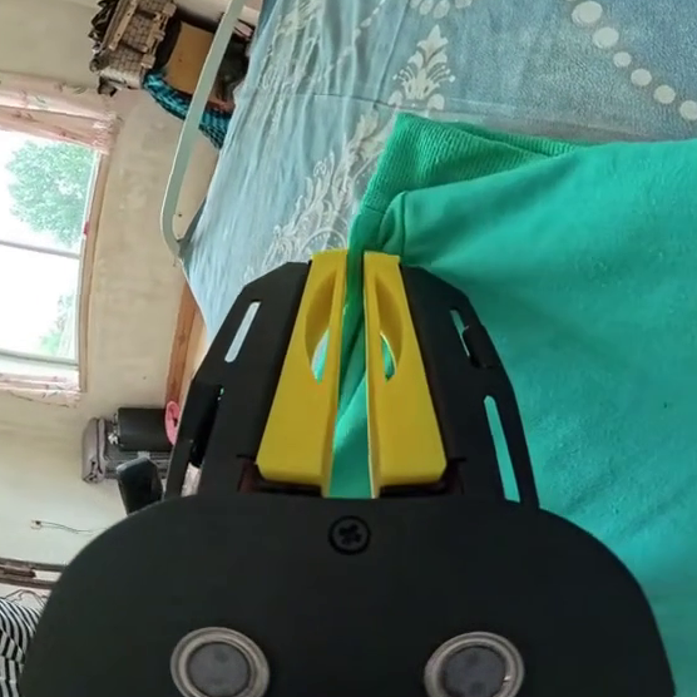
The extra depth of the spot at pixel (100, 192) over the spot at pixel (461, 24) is 2.15 meters.
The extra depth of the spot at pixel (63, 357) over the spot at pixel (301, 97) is 2.64 meters.
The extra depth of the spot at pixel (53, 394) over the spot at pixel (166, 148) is 0.58 meters.
